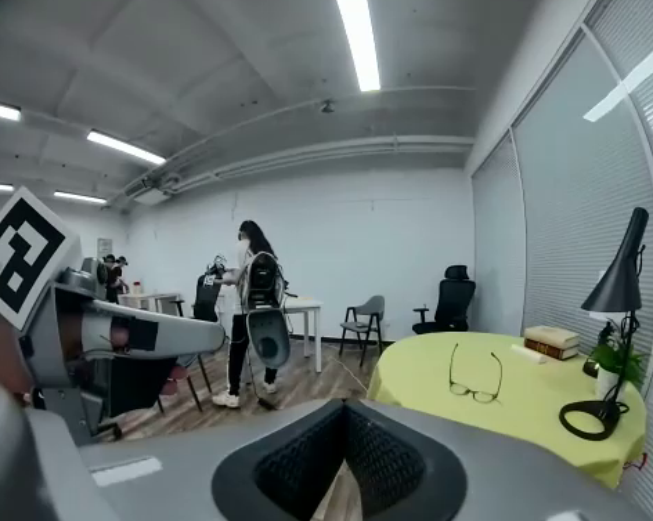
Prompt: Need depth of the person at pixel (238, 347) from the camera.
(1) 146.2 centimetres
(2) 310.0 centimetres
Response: 1

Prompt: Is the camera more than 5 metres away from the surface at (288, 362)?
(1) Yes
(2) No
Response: 2

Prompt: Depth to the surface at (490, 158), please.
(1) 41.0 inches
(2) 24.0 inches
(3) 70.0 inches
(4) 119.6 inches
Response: 3

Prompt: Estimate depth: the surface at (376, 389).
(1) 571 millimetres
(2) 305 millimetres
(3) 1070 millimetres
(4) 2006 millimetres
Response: 1

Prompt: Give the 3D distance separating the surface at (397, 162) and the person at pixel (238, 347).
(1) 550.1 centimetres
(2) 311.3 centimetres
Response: 2

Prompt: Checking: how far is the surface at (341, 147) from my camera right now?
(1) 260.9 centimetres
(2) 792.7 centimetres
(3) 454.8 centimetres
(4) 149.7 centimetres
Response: 1

